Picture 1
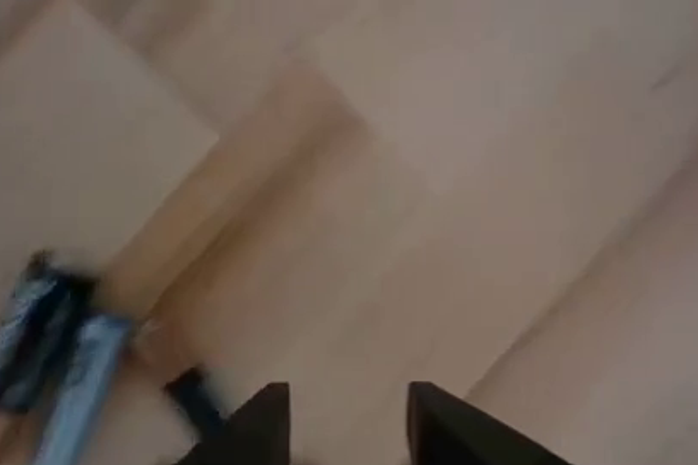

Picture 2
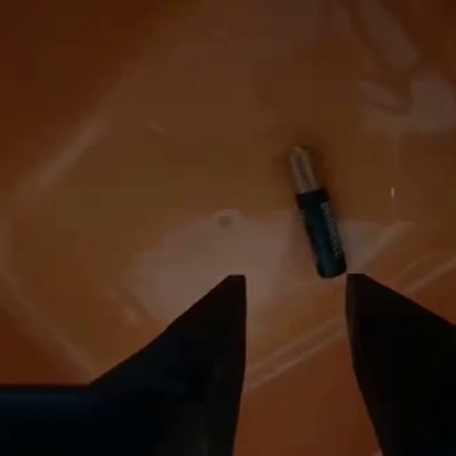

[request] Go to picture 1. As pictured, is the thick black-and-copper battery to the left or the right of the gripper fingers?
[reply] left
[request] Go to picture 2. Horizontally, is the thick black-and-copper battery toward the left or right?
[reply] right
